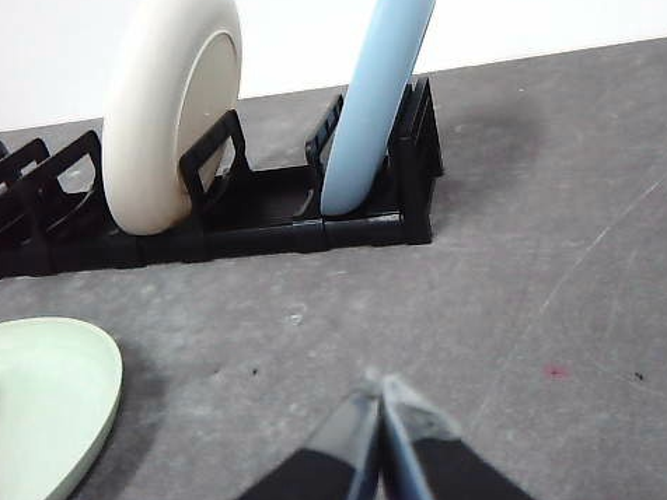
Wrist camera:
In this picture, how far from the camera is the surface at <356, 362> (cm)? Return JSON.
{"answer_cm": 33.4}
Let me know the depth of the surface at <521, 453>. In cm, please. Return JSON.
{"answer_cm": 25.8}
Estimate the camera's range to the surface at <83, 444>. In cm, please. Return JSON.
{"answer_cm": 32.5}
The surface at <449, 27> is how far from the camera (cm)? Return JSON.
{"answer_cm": 71.7}
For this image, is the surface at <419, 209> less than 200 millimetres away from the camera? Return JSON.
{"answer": false}
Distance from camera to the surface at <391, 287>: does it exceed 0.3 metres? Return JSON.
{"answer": true}
